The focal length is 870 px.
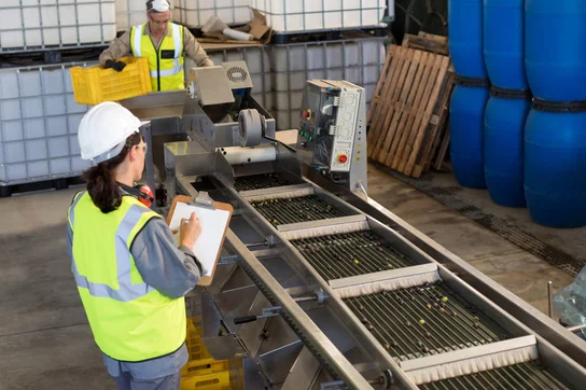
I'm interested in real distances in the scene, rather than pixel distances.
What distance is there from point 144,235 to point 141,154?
1.15 feet

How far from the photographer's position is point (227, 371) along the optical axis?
4.28 meters

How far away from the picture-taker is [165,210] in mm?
6116

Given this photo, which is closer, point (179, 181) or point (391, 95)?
point (179, 181)

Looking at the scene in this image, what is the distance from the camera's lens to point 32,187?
28.3ft

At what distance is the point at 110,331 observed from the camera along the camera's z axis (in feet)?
10.3

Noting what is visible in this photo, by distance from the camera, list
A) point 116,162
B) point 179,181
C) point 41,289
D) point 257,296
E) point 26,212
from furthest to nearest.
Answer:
point 26,212
point 41,289
point 179,181
point 257,296
point 116,162

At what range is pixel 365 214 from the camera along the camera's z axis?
4.57 m

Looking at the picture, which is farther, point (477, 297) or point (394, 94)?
point (394, 94)

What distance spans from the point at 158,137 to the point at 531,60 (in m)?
3.01

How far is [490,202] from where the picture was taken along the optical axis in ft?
26.0

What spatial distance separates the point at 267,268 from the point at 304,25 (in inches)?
195

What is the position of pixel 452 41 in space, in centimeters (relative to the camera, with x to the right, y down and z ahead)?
(147, -141, 797)

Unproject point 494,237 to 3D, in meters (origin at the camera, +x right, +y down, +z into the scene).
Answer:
(1.63, 0.34, 7.00)

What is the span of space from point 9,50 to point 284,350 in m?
5.54

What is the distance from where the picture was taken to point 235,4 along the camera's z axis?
31.6 ft

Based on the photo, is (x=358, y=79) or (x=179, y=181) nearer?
(x=179, y=181)

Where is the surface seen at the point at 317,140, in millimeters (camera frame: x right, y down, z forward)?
(138, -311, 4955)

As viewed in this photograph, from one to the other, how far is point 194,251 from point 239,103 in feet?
8.98

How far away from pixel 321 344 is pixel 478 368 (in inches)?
22.7

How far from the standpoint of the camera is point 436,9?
34.0 ft

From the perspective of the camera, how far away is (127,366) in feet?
10.6

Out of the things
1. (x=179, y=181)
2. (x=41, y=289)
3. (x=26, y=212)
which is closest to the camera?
(x=179, y=181)
